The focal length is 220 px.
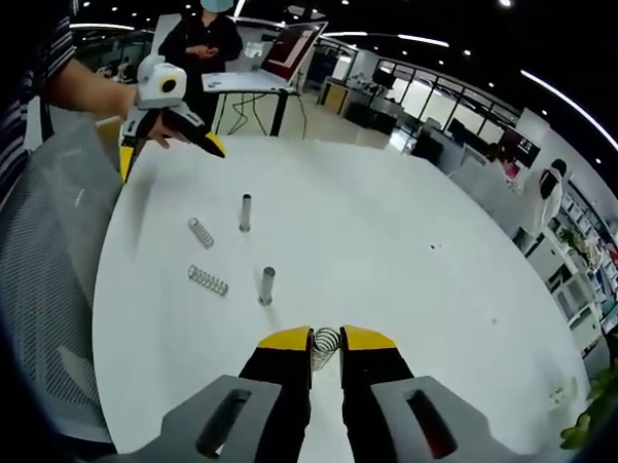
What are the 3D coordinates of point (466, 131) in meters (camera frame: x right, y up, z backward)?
(3.385, 2.205, -3.466)

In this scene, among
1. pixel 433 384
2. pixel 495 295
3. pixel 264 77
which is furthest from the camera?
pixel 264 77

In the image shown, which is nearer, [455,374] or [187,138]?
[455,374]

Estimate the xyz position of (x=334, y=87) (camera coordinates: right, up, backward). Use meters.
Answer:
(0.557, 3.348, -4.250)

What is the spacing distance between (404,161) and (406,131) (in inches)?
190.02

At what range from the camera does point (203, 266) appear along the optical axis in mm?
249

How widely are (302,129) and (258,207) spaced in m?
3.126

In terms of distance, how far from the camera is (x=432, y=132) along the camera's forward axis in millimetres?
3838

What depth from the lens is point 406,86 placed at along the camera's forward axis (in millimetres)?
4462

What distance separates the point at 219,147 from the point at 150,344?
11.22 inches

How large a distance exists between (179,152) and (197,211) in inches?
9.78

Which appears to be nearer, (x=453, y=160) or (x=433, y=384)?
(x=433, y=384)

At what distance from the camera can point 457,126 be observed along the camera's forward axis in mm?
3631

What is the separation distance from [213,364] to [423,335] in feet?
0.865

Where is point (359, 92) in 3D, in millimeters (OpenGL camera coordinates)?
(1123, 3215, -4208)

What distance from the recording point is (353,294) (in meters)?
0.277

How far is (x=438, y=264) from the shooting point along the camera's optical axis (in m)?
0.374

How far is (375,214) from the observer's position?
443 millimetres

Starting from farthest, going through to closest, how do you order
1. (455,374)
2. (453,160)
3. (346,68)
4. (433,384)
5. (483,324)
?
1. (346,68)
2. (453,160)
3. (483,324)
4. (455,374)
5. (433,384)

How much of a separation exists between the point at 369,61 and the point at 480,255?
6.275 metres

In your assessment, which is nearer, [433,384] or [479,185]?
[433,384]

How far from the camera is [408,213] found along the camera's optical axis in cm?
49.1

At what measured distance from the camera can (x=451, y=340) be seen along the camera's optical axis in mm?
246
